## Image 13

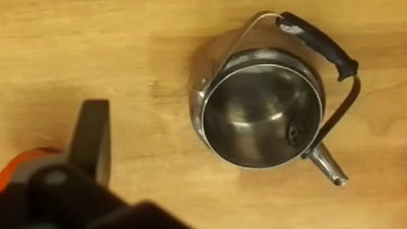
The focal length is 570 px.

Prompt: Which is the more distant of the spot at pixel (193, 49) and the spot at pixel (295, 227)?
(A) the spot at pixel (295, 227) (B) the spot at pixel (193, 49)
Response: A

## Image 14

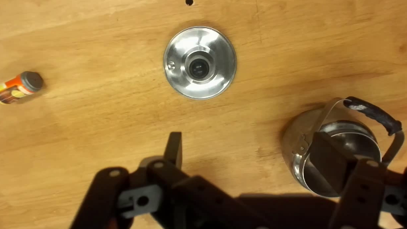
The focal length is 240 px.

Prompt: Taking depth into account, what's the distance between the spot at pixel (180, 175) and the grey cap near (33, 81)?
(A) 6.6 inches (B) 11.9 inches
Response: B

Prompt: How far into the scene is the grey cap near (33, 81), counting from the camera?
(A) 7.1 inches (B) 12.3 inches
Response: B

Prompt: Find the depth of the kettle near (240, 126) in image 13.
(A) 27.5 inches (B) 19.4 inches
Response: B

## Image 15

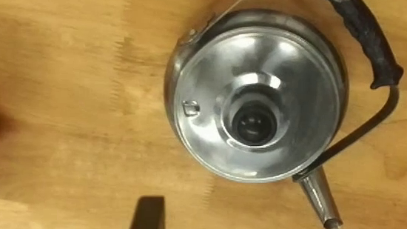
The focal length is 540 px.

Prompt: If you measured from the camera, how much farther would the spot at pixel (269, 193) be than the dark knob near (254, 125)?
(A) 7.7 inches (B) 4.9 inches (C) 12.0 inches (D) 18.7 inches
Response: B

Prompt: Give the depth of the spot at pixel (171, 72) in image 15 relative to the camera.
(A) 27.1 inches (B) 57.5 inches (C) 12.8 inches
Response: C

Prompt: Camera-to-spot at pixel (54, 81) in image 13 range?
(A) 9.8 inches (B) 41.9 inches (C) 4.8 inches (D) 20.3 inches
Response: D

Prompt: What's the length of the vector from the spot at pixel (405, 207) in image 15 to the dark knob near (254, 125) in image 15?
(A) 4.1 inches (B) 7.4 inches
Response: B

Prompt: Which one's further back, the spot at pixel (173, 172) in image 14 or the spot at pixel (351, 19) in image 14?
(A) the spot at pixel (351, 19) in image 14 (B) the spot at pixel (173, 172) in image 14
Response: A

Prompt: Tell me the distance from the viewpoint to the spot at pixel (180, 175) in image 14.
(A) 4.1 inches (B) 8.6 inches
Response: A

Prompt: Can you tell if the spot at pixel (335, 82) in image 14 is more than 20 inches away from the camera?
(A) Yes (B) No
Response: B

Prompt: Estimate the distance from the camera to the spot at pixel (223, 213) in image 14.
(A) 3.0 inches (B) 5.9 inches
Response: A

